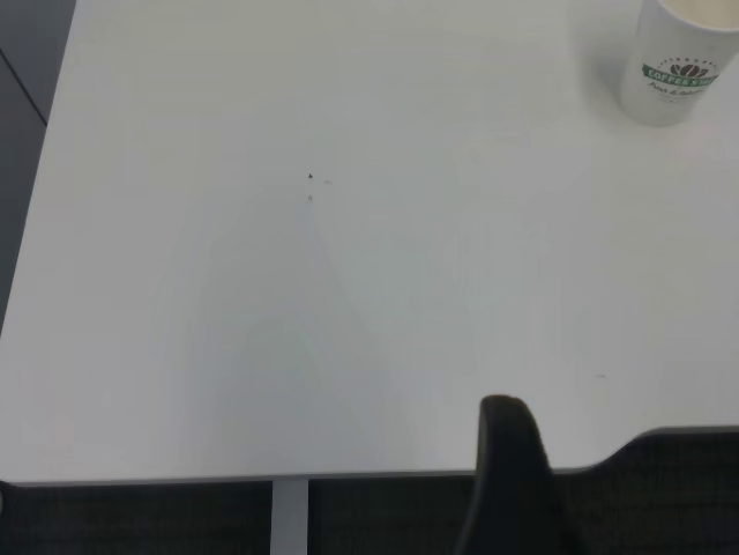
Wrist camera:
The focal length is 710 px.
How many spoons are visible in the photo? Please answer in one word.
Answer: Zero
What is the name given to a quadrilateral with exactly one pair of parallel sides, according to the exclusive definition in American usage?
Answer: A trapezoid
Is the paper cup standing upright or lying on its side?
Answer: Standing upright
From this vantage point, how far off is the cup at (681, 64)?
Answer: 20.5 inches
When you look at this photo, can you tell me which of the two, the surface at (635, 290) or the surface at (499, 95), is positioned farther away from the camera that took it?
Answer: the surface at (499, 95)
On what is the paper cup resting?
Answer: The paper cup is resting on a white tabletop.
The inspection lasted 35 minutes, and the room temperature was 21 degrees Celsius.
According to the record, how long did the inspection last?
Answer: The inspection lasted 35 minutes.
